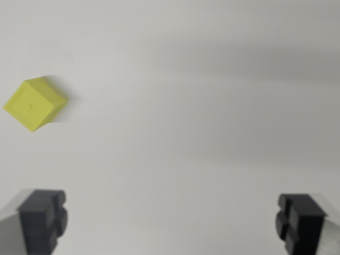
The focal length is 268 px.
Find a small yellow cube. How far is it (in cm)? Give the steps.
Position in the image: (34, 103)
Edges: (19, 122), (54, 82)
Apparent size = sqrt((54 - 19)^2 + (122 - 82)^2) = 53 px
True size ≈ 8.2 cm
Distance from the camera = focal length * true size / apparent size = 268 * 8.2 / 53 = 41.5 cm
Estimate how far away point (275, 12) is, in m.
0.41
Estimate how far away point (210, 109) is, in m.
0.45
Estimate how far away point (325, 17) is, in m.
0.41
